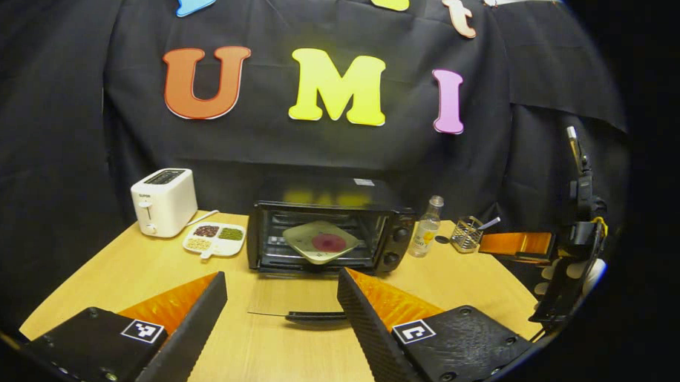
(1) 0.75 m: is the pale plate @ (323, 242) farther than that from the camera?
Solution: No
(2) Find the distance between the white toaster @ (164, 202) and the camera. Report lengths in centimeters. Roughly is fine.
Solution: 43 cm
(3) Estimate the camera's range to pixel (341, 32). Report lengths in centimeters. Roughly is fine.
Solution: 66 cm
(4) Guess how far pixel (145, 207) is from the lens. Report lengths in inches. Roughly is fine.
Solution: 16 in
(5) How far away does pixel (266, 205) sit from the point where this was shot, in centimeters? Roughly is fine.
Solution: 39 cm
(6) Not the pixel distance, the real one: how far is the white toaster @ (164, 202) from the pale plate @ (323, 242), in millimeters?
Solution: 378 mm
